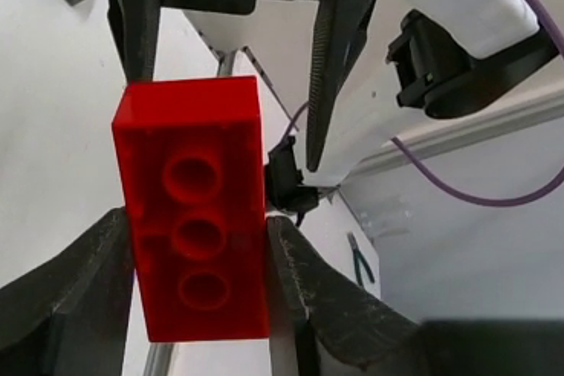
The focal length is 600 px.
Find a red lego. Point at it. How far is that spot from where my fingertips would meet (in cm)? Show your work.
Where the fingertips would meet: at (199, 226), depth ≈ 14.9 cm
Red lego: at (190, 230), depth ≈ 14.1 cm
Forward = object depth − fingertip depth = 14.1 − 14.9 = -0.8 cm
Right of the fingertips ≈ -0.2 cm
Down from the fingertips ≈ 0.0 cm
Distance = √(forward² + right² + down²) = √((-0.8)² + (-0.2)² + 0.0²) = 0.8 cm
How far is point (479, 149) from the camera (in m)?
1.108
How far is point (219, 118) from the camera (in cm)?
12.7
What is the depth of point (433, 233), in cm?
130.6
